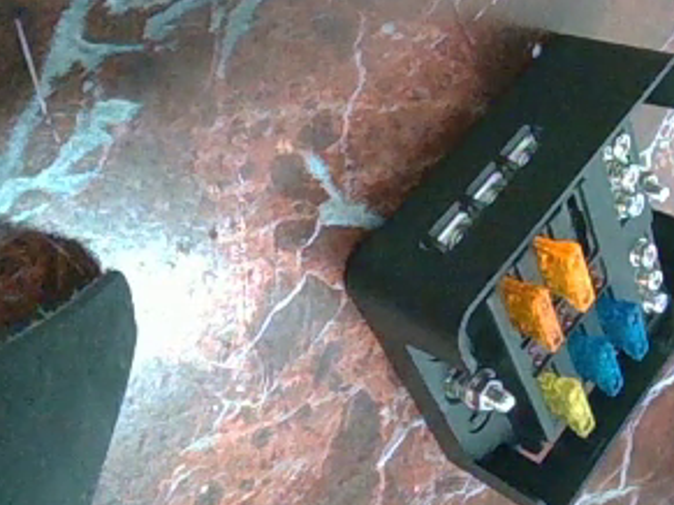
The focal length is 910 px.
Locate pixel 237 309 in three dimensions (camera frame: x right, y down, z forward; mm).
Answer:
(-18, 10, 175)

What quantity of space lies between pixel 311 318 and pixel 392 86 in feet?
0.165

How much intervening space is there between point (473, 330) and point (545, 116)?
0.161 ft

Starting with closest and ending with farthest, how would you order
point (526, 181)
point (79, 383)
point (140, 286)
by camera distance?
point (79, 383) → point (140, 286) → point (526, 181)

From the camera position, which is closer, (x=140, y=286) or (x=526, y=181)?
(x=140, y=286)

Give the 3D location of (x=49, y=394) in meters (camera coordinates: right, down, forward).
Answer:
(-0.036, 0.018, 0.120)

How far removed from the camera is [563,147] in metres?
0.186

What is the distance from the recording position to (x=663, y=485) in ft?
1.157

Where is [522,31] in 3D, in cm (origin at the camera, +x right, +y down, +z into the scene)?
(4.3, -5.2, 20.5)

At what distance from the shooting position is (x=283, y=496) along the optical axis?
202 millimetres

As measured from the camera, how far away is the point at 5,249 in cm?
14.0

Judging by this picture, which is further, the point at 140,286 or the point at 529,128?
the point at 529,128

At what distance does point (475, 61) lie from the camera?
0.650 ft

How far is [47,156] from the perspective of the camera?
13.9 cm

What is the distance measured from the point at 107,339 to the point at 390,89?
7.7 cm

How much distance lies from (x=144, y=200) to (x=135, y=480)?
0.176ft

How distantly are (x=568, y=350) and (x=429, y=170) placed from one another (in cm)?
5.6

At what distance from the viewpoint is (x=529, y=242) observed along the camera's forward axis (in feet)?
0.624

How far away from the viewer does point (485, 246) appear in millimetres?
177

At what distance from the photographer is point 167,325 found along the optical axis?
16.5cm

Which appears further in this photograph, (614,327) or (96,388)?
(614,327)

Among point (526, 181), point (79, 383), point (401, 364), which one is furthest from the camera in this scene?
point (401, 364)

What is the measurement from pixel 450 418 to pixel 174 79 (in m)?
0.106
